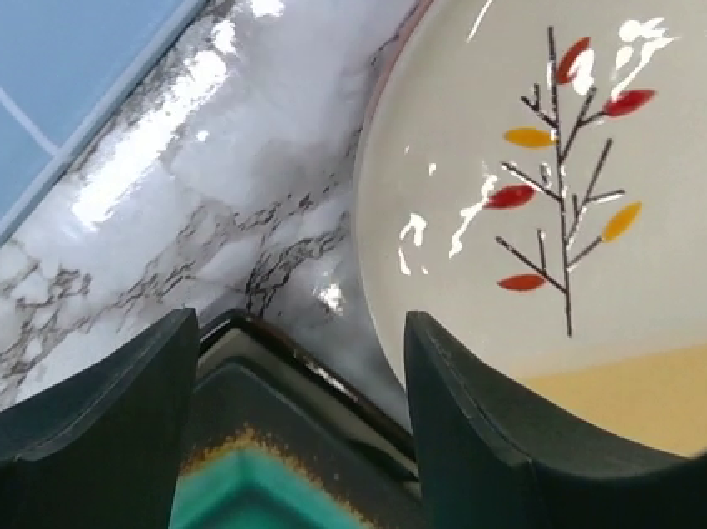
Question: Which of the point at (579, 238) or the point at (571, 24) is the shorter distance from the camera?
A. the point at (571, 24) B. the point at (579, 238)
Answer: A. the point at (571, 24)

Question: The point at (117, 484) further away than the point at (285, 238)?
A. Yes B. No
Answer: B. No

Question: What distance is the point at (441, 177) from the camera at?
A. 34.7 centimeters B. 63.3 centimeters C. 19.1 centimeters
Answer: C. 19.1 centimeters

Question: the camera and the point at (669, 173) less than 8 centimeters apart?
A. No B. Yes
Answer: A. No

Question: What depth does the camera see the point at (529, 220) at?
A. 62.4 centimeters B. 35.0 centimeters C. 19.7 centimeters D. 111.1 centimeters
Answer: C. 19.7 centimeters

